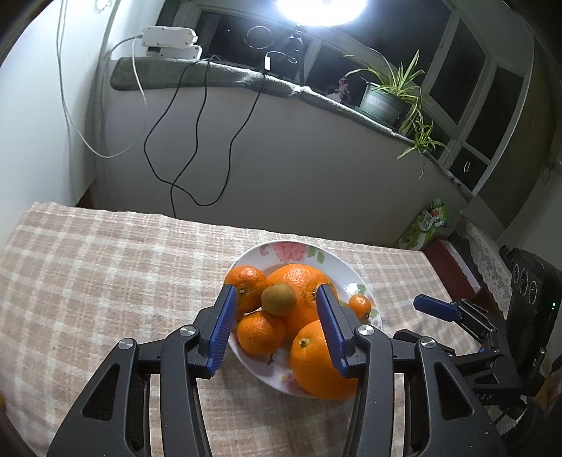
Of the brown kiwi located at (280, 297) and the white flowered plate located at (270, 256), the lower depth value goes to the brown kiwi.
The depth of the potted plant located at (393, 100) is 48.6 centimeters.
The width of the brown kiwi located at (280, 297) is 2.6 centimeters.
